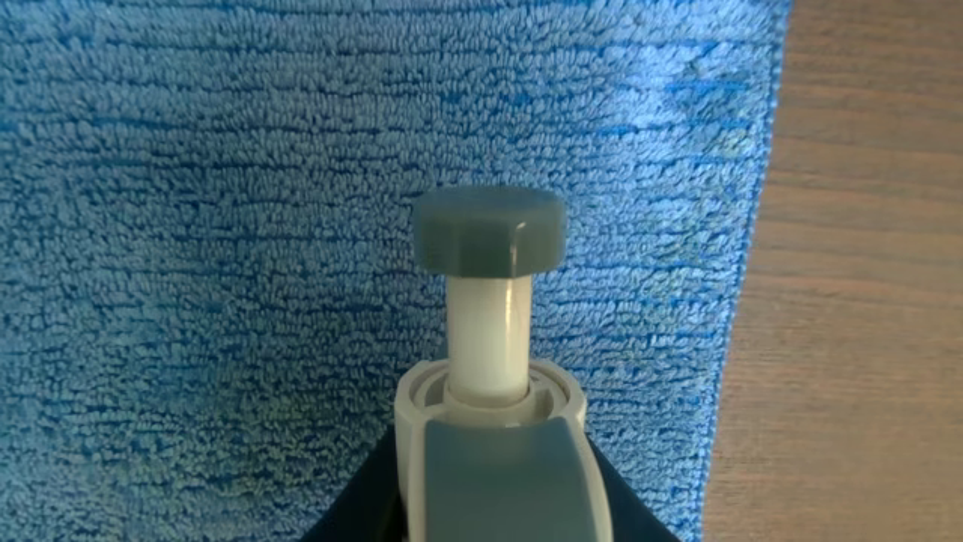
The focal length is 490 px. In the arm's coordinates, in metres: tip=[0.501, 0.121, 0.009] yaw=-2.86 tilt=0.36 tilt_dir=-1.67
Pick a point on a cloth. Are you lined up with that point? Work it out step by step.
Cloth: pixel (232, 133)
Where the gripper would land: (466, 421)
Error right in the image ≈ -0.048 m
Error up in the image ≈ 0.063 m
Image right, in the arm's axes = (cos(yaw), sin(yaw)) = (cos(-2.86), sin(-2.86)) = (-0.961, -0.278)
Image up, in the arm's axes = (-sin(yaw), cos(yaw)) = (0.278, -0.961)
Move = error right · image right + error up · image up = -0.048 · (-0.961, -0.278) + 0.063 · (0.278, -0.961) = (0.064, -0.047) m
Goal = tip + move = (0.501, 0.121) + (0.064, -0.047) = (0.565, 0.074) m
Distance to move = √(0.064² + (-0.047)²) = 0.079 m
Lined up (within 0.02 m)? 0.079 ≥ 0.02, so no
